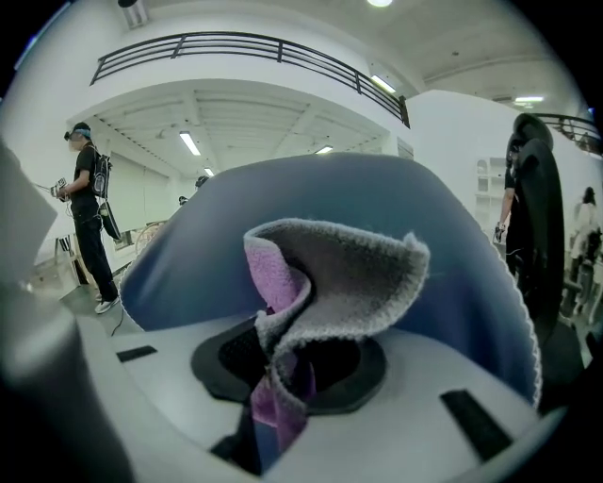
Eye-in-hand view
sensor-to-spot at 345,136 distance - 2.46 meters.
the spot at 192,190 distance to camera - 4.32 meters.
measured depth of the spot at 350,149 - 3.08 meters.
